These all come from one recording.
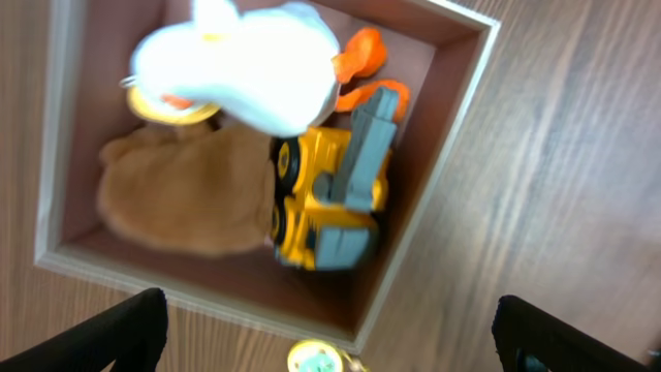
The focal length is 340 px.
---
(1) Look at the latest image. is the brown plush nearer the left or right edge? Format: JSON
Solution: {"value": "left"}
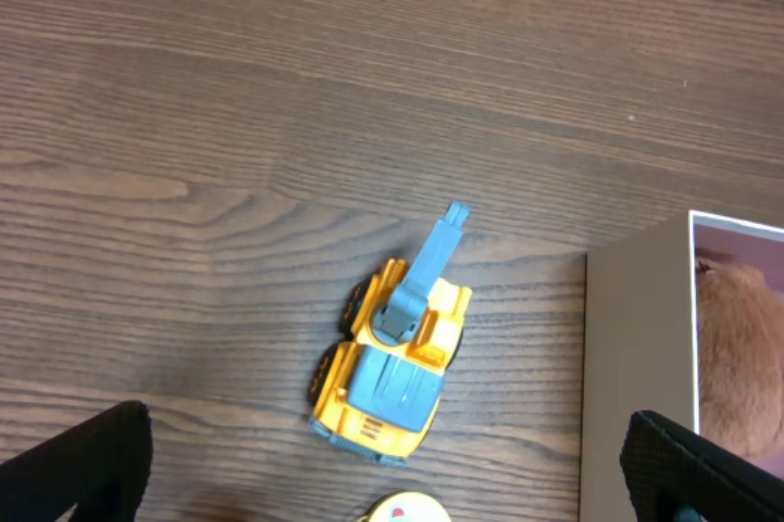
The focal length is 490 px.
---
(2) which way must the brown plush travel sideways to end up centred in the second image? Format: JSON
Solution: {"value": "left"}
